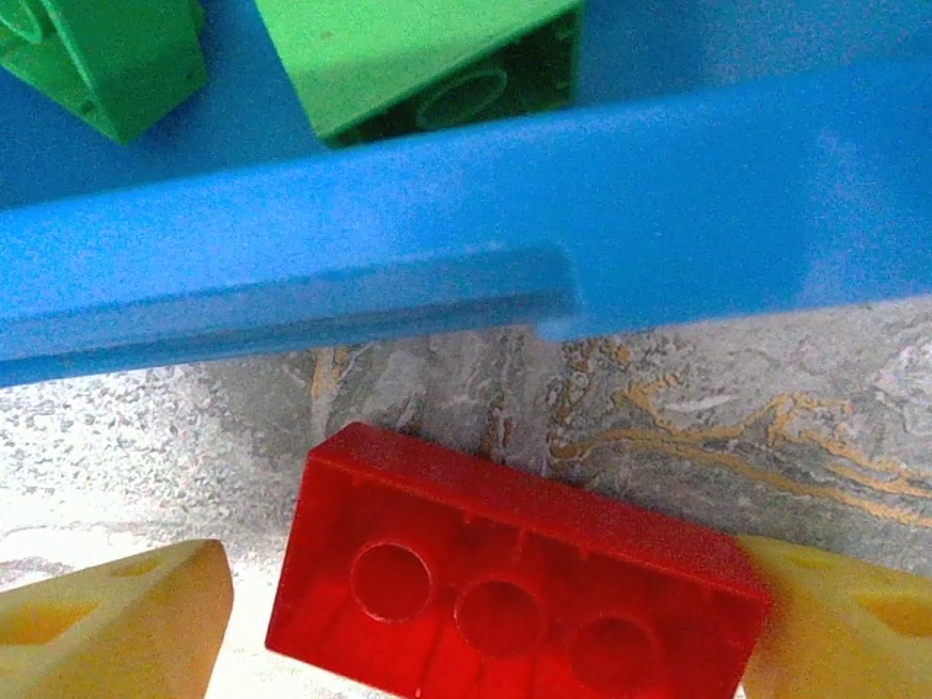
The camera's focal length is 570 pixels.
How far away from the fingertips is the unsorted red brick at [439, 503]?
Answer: approx. 19mm
